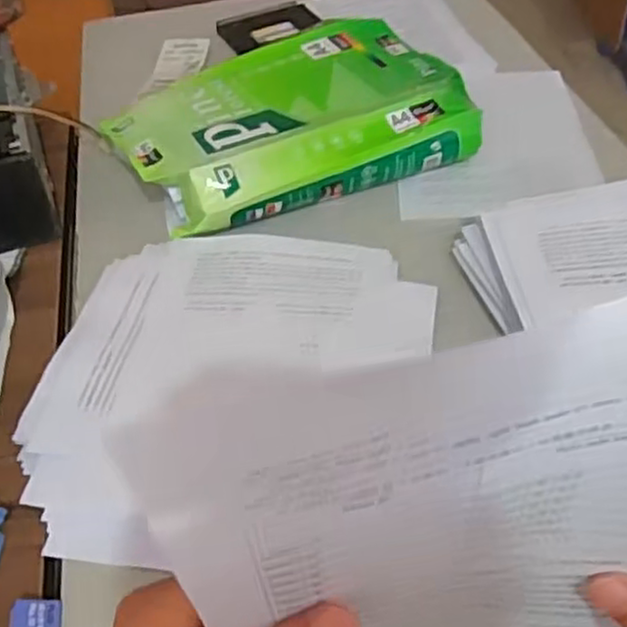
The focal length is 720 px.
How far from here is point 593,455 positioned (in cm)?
21.3

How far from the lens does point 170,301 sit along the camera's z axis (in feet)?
2.105

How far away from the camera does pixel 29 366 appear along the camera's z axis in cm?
63.1

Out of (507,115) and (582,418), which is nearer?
(582,418)

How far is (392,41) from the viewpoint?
0.915 meters

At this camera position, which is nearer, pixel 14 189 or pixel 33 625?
pixel 33 625

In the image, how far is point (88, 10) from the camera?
74.01 inches

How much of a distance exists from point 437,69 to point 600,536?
0.708 metres

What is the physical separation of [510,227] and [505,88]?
1.126 feet

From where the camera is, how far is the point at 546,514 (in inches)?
9.32

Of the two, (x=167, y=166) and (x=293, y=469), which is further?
(x=167, y=166)

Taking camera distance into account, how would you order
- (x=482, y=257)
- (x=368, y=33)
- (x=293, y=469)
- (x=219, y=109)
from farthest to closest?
(x=368, y=33) → (x=219, y=109) → (x=482, y=257) → (x=293, y=469)

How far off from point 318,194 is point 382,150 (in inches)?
3.08

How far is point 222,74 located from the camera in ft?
2.847

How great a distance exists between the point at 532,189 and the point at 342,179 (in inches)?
8.15

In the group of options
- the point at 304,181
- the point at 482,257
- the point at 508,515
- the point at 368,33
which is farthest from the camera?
the point at 368,33

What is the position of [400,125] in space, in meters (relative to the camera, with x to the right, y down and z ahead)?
(0.089, -0.195, 0.764)

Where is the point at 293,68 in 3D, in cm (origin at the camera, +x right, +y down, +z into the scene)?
(-2.4, -28.8, 86.3)

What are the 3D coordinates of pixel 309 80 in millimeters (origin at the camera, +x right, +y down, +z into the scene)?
(-5, -266, 839)

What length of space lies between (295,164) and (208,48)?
438mm

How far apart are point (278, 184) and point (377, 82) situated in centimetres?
20.3

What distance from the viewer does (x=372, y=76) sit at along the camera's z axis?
84.2cm

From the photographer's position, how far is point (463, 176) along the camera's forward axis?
816 mm
